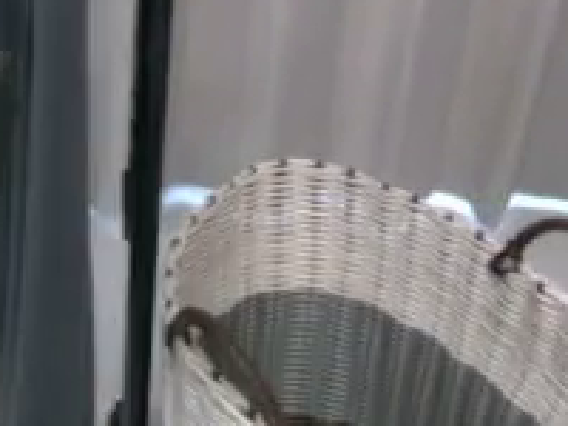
> So how far away from us is pixel (541, 191) in this picture?
about 169 cm
> How far does the camera sit from pixel (325, 1)?
about 136 cm
> So how far is pixel (330, 134) from pixel (541, 191)?
about 44 cm
> Measure pixel (143, 211) to pixel (489, 259), straight line.
about 31 cm
> what is distance of pixel (259, 188) to the camera
about 90 cm
> Is the camera closer to pixel (112, 75) than to pixel (489, 259)? (Y/N)
N
> From this vantage point, how far off is pixel (330, 134)?
about 152 cm
> Report the depth value at pixel (143, 211).
about 75 cm
